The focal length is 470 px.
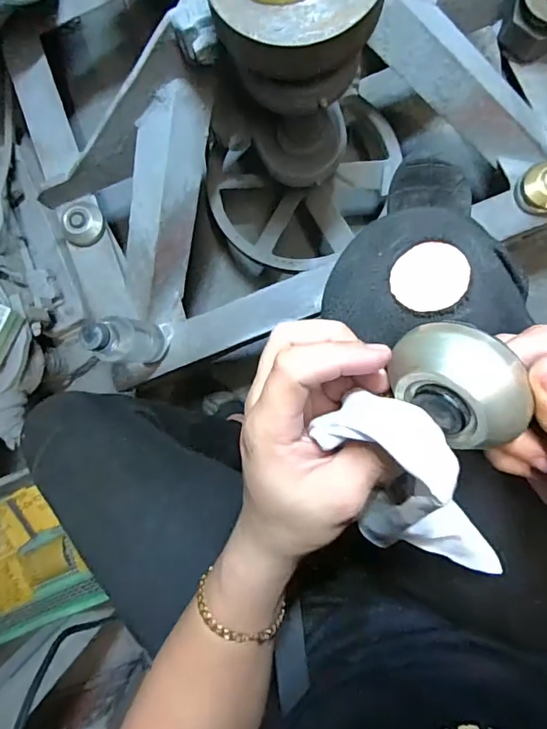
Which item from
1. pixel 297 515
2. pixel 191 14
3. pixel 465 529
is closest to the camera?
pixel 297 515

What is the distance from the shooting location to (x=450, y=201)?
1.952ft

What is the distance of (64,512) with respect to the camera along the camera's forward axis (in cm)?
49.2

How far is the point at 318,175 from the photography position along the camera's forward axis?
0.63 metres

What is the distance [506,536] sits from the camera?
0.30 m

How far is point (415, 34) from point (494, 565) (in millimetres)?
552

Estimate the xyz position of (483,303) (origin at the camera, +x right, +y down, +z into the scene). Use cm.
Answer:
(10.8, -3.3, 24.3)

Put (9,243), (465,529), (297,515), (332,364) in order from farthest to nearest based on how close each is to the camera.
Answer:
(9,243) → (465,529) → (297,515) → (332,364)

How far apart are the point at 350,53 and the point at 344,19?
1.67 inches

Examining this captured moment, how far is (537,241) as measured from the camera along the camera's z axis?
89.4 cm

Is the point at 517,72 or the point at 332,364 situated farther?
the point at 517,72

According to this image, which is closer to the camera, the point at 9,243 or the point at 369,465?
the point at 369,465

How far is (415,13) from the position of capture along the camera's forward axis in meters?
0.51

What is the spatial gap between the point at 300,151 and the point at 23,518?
693 mm

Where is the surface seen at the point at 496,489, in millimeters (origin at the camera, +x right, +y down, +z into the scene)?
(126, 69, 279)

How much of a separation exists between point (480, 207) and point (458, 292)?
0.49m

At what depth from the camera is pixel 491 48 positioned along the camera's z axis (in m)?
0.64

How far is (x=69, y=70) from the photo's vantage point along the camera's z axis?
0.96m

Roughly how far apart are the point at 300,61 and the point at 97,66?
34.59 inches

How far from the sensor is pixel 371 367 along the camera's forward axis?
0.709 feet

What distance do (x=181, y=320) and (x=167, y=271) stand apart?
0.07m

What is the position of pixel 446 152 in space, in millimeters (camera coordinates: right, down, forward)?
(333, -414, 884)
